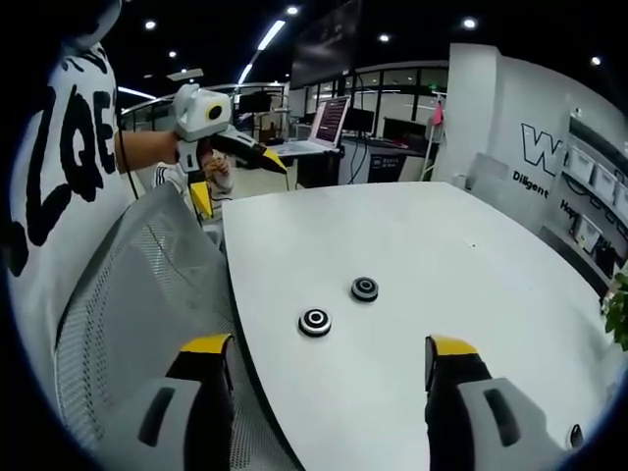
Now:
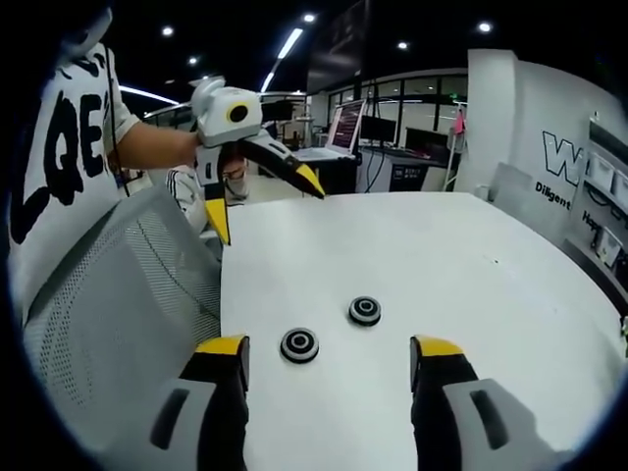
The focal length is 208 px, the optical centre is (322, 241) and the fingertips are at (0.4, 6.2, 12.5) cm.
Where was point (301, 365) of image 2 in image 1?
[317, 339]
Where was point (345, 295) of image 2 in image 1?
[345, 277]
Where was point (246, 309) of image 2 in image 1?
[258, 294]
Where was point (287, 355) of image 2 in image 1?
[304, 330]
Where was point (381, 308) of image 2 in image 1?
[378, 287]
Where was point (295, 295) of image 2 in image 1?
[302, 279]
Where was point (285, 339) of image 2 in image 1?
[302, 316]
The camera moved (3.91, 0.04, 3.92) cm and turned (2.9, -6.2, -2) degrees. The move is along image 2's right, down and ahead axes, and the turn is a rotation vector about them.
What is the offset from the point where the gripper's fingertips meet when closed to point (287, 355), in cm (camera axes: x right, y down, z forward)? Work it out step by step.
In image 1: (304, 330)
Lens distortion: too large to triangulate
Estimated depth ≈ 20.4 cm
Right of the camera ≈ -4.0 cm
Down from the camera ≈ 12.6 cm
From the fingertips = (right, down, depth) − fingertips = (-4.0, 12.6, 20.4) − (0.4, 6.2, 12.5) = (-4.4, 6.4, 7.9) cm
Would the fingertips close on that exact spot? no
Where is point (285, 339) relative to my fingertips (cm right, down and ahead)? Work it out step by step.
In image 1: (302, 316)
Lens distortion: small
Without the rotation = (302, 316) rotated by (-2.9, 6.2, 2) degrees = (322, 327)
Parallax in x = 322 − 285 = 37 px
Pixels from centre = 322 − 322 = 0 px
Depth = (focal length × move right − pixels from centre × move ahead) / parallax = (208 × 3.91 − 0 × 3.92) / 37 = (813.28 − 0) / 37 = 813.28 / 37 = 22.0 cm
Right of the camera ≈ -4.4 cm
Down from the camera ≈ 11.3 cm
From the fingertips = (right, down, depth) − fingertips = (-4.4, 11.3, 22.0) − (0.4, 6.2, 12.5) = (-4.8, 5.1, 9.5) cm
Would the fingertips close on that exact spot? no
